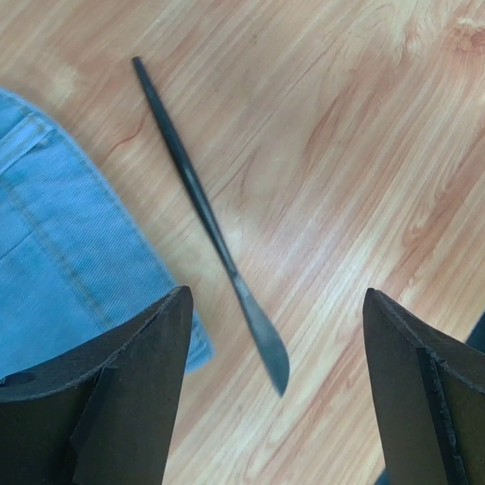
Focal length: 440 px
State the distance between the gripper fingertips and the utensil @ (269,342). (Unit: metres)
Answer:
0.124
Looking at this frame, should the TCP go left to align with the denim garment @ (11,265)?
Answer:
Yes
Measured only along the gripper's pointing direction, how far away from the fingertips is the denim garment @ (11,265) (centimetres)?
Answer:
4.5
